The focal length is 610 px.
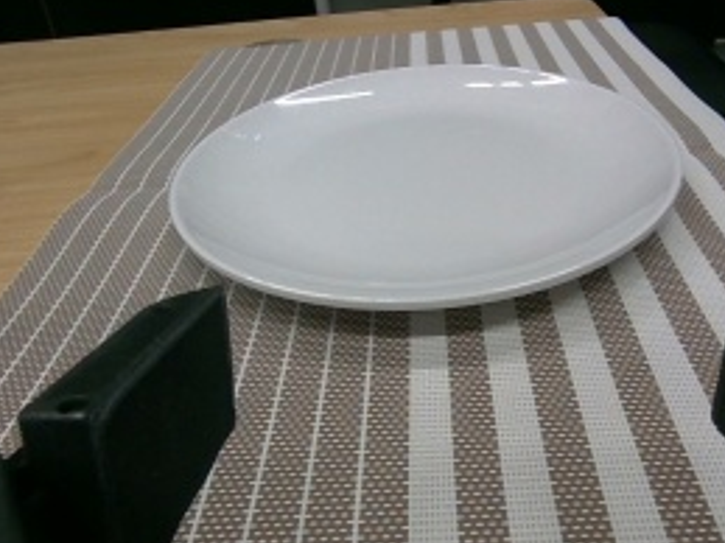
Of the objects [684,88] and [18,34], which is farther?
[18,34]

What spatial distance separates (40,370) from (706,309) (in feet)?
0.683

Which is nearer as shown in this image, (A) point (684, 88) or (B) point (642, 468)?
(B) point (642, 468)

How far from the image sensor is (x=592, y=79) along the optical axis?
0.341 m

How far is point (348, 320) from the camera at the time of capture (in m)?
0.196

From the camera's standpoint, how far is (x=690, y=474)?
135 mm

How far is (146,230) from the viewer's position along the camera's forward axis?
0.261 m

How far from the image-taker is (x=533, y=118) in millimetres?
286

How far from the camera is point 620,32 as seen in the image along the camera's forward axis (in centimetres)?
40.7

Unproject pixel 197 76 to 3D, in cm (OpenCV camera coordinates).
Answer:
(-10.9, -13.0, 42.1)

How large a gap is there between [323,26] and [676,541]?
1.522 ft

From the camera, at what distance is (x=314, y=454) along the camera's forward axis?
155 mm

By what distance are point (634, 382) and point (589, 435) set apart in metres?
0.024

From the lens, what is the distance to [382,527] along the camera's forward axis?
13.6cm

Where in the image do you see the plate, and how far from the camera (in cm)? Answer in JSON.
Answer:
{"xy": [424, 180], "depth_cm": 25.7}

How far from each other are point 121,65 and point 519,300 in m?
0.390

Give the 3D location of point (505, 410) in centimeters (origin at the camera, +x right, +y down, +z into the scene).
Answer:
(3.8, 3.7, 15.8)

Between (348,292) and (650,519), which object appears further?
(348,292)
